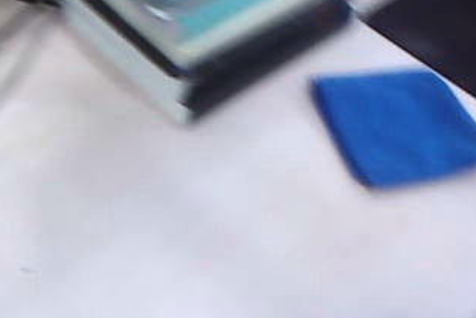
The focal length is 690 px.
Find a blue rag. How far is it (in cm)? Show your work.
Location: (402, 127)
Edges: (331, 133), (475, 123)
Size in the image = sqrt((475 - 331)^2 + (133 - 123)^2) = 144 px
True size ≈ 16.5 cm
Depth = focal length * true size / size in the image = 690 * 16.5 / 144 = 79.1 cm
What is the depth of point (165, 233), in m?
0.641
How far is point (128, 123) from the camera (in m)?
0.724
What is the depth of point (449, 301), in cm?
63.0
